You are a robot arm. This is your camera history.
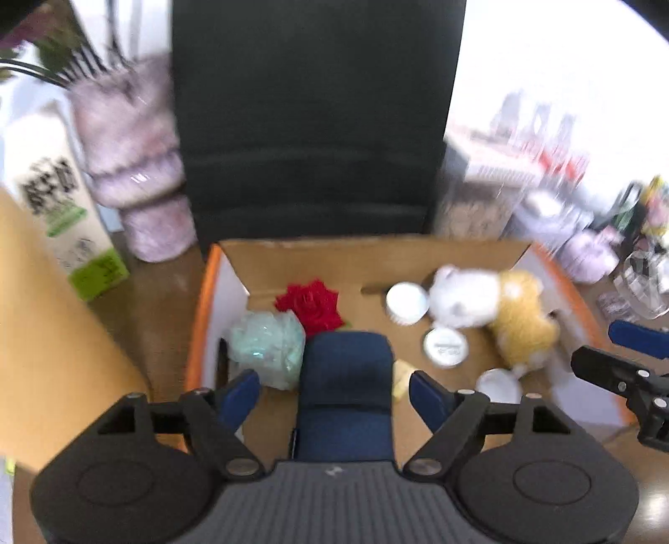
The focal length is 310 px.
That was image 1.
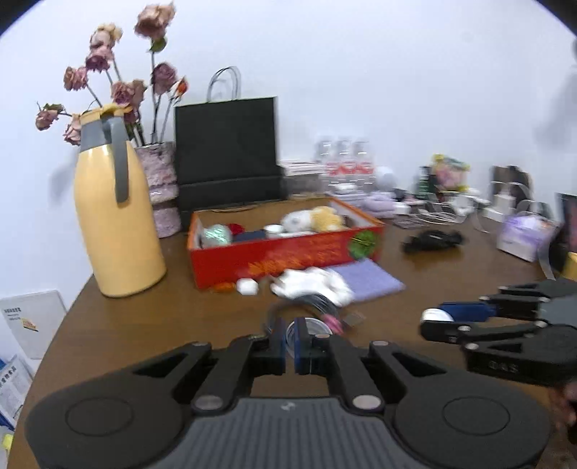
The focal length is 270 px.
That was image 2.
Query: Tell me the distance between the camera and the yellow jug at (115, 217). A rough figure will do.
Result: 336 mm
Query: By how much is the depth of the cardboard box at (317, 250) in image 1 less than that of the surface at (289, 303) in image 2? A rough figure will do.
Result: 81 mm
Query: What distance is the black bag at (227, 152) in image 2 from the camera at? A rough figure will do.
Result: 586 mm
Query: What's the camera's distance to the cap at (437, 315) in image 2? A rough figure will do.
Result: 198 mm
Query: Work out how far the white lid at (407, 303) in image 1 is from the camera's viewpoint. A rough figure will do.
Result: 287 mm
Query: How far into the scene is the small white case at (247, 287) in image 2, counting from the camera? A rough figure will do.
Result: 394 mm
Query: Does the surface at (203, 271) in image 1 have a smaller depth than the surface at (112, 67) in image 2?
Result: Yep
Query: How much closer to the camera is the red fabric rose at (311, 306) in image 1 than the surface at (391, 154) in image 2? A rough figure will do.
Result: 547 mm
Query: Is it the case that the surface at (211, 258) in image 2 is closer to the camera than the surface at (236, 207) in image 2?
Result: Yep
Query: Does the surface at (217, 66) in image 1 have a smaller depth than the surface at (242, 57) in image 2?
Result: Yep
